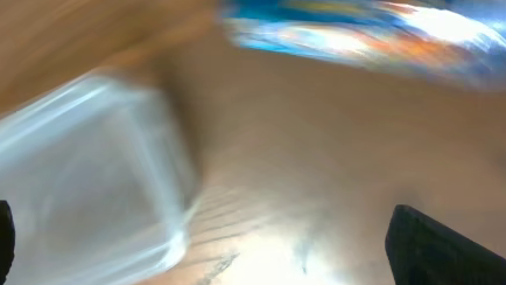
For alignment with the container @ <79, 159>, is a left correction of the hand required?
[A] No
[B] Yes

B

Depth to the container @ <79, 159>, please.
[A] 603 millimeters
[B] 352 millimeters
[C] 1032 millimeters

B

